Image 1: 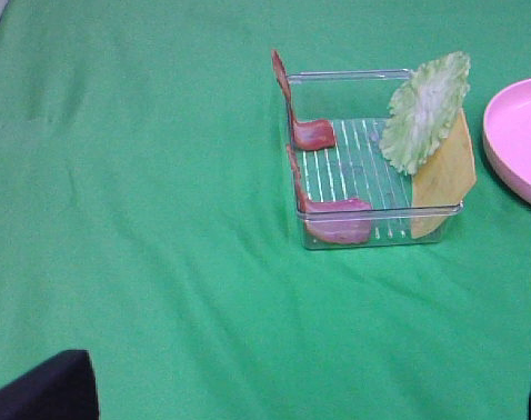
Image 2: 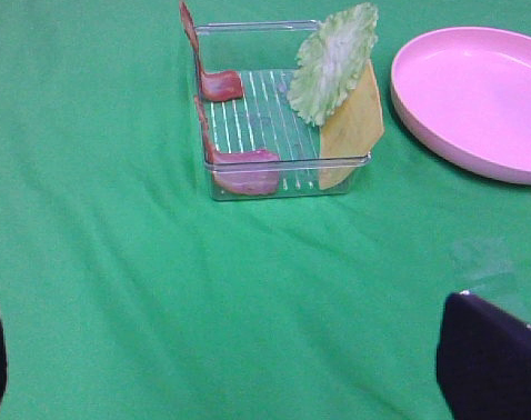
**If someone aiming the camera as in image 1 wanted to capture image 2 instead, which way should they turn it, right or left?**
Right

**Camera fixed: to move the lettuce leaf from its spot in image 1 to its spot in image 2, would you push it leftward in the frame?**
Yes

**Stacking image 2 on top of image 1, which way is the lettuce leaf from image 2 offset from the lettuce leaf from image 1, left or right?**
Left

